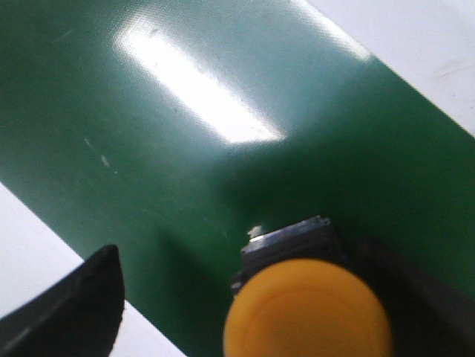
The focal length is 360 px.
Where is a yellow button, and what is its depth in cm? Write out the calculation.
Pixel: (304, 308)
Edge pixels: (231, 307), (381, 307)
Size in pixels = 381 - 231 = 150 px
Physical size ~ 3.5 cm
Distance from the camera = focal length * physical size / size in pixels = 360 * 3.5 / 150 = 8.4 cm
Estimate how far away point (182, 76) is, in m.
0.156
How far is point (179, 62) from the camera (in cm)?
15.6
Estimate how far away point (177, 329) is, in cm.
16.0
